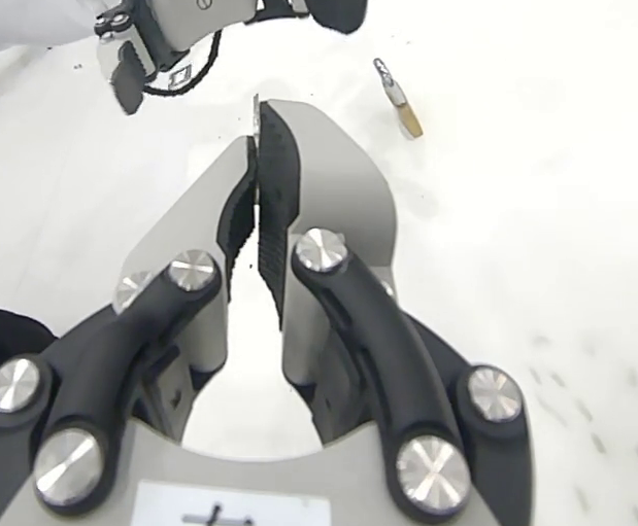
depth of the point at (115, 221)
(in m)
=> Around 1.826m.
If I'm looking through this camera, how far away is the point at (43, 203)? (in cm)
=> About 215.4cm.
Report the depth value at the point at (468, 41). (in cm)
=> The camera is 40.9cm from the point at (468, 41).
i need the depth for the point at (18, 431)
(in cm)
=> Looks like 6.8cm.
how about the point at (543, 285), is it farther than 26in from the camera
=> no
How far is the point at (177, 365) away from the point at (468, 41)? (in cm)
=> It's about 41.0cm.
